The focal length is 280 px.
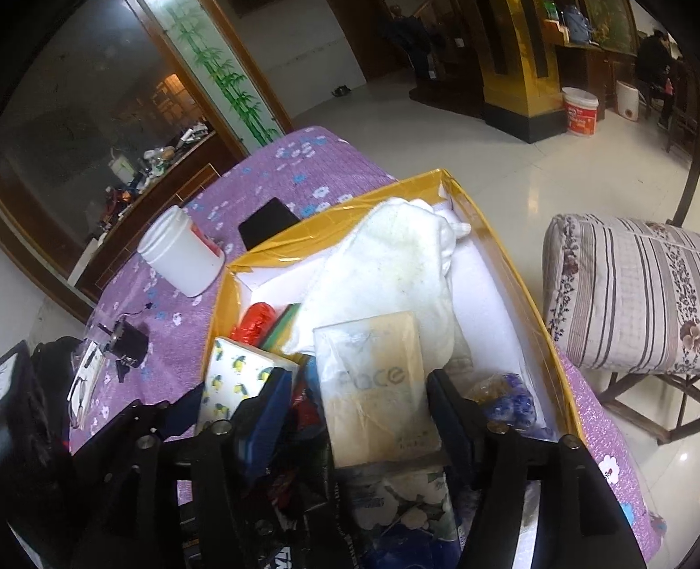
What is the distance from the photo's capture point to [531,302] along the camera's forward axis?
0.389 feet

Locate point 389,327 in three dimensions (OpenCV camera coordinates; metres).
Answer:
(0.017, 0.019, 0.120)

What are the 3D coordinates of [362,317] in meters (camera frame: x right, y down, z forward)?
(0.006, 0.016, 0.135)

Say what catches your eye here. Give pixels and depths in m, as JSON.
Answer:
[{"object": "white towel", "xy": [393, 267], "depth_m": 0.143}, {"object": "yellow box", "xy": [504, 285], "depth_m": 0.155}]

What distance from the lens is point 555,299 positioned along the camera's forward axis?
343 mm

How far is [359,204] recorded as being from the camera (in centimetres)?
23.4

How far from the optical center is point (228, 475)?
0.058 meters

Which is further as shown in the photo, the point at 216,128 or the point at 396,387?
the point at 216,128

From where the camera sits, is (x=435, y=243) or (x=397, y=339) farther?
(x=435, y=243)

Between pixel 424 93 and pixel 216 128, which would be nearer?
pixel 216 128

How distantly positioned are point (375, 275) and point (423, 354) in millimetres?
47

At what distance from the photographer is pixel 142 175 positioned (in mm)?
980

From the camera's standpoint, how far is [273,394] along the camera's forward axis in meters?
0.096

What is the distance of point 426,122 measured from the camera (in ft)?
6.773

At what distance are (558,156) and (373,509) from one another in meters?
2.040

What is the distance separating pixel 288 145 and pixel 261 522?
65.5 centimetres

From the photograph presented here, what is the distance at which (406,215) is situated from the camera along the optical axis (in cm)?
15.3

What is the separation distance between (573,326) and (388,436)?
0.364 meters
